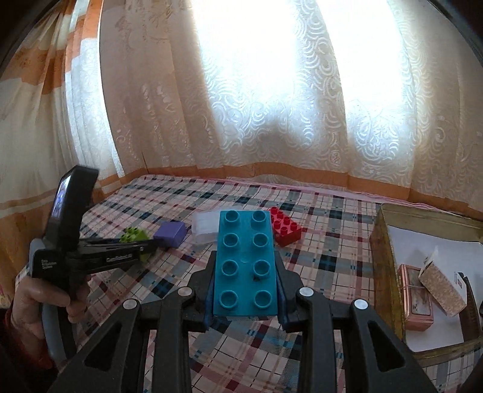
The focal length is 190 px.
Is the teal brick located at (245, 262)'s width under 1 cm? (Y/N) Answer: N
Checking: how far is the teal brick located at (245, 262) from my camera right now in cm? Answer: 9.4
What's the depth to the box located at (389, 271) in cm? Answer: 12.3
